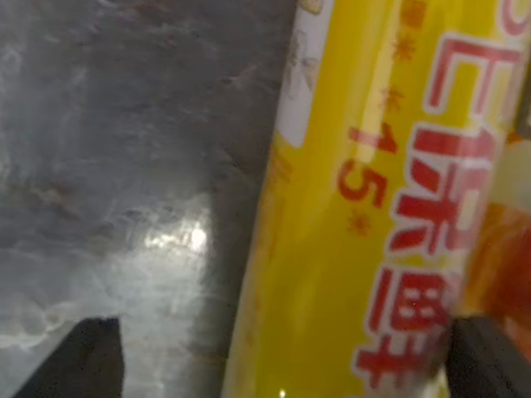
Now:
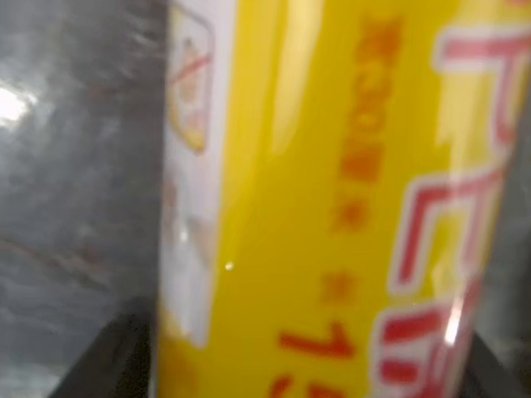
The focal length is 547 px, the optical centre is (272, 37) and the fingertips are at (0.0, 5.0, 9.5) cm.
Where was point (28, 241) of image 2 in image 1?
[11, 178]
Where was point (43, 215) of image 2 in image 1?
[23, 153]
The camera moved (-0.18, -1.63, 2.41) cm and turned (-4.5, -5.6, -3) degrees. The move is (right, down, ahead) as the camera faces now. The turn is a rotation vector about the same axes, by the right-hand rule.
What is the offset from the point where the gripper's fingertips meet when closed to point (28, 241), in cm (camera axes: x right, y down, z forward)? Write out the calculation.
In image 1: (11, 178)
Lens distortion: small
With the camera's turn undone = (11, 178) rotated by (4.5, 5.6, 3) degrees = (72, 117)
Shift in y = 117 - 241 = -124 px
Pixels from centre = 117 - 37 = 80 px
Depth = (focal length * move down - pixels from centre * move ahead) / shift = (547 * (-1.63) - 80 * 2.41) / (-124) = (-891.61 - 192.8) / (-124) = -1084.41 / (-124) = 8.7 cm
Right of the camera = (x - centre x) * depth / focal length = (28 - 272) * 8.7 / 547 = -3.9 cm
Down from the camera = (y - centre y) * depth / focal length = (241 - 37) * 8.7 / 547 = 3.2 cm
Offset = (right, down, depth) - fingertips = (-3.9, 3.2, 8.7) - (0.0, 5.0, 9.5) = (-3.9, -1.8, -0.8) cm
Between the fingers? no
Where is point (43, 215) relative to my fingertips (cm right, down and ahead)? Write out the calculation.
In image 1: (23, 153)
Lens distortion: small
With the camera's turn undone = (23, 153) rotated by (4.5, 5.6, 3) degrees = (83, 94)
Shift in y = 94 - 215 = -121 px
Pixels from centre = 94 - 37 = 57 px
Depth = (focal length * move down - pixels from centre * move ahead) / shift = (547 * (-1.63) - 57 * 2.41) / (-121) = (-891.61 - 137.37) / (-121) = -1028.98 / (-121) = 8.5 cm
Right of the camera: about -3.6 cm
Down from the camera: about 2.6 cm
Offset = (right, down, depth) - fingertips = (-3.6, 2.6, 8.5) - (0.0, 5.0, 9.5) = (-3.6, -2.4, -1.0) cm
Between the fingers? no
